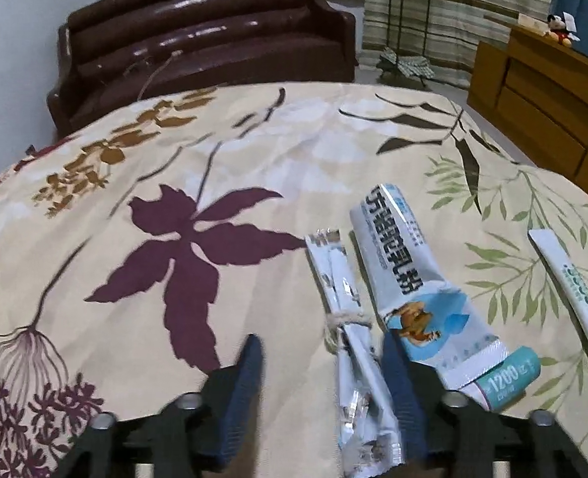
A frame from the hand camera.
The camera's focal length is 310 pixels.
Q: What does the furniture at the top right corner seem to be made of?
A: Brown wood
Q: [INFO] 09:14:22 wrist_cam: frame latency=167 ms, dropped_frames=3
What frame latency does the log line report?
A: The log line reports a frame latency of 167 ms.
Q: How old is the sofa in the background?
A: Can't tell from the photo
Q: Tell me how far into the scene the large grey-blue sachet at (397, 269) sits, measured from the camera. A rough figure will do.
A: Around 13 cm.
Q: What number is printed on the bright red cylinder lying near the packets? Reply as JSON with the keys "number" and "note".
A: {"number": "1200", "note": "The cylinder is teal, not bright red."}
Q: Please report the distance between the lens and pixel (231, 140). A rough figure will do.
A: Around 24 cm.
